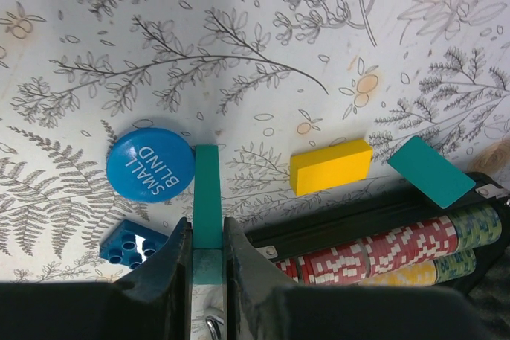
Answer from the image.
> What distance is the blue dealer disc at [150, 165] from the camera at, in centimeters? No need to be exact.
18 centimeters
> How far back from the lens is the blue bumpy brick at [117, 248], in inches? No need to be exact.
8 inches
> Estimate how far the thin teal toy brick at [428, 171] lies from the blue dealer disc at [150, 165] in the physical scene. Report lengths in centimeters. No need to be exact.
19 centimeters
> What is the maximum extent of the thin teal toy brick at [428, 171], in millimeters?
50 millimeters
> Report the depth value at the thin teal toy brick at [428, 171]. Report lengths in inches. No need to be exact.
9 inches
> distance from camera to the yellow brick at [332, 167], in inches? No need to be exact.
8 inches
